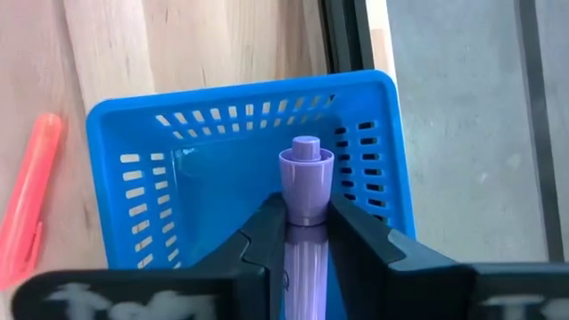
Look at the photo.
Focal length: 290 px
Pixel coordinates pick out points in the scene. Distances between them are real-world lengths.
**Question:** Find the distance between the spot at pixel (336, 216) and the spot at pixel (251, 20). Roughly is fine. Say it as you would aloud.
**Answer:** thirteen centimetres

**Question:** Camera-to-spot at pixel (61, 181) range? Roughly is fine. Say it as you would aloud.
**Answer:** fifteen centimetres

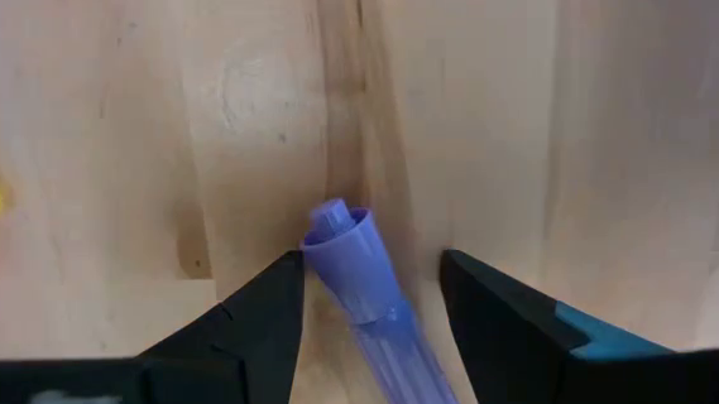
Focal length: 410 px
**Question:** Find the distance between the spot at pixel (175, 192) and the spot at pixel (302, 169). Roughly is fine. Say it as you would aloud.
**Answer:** three centimetres

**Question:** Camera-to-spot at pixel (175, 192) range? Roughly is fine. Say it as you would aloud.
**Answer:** ten centimetres

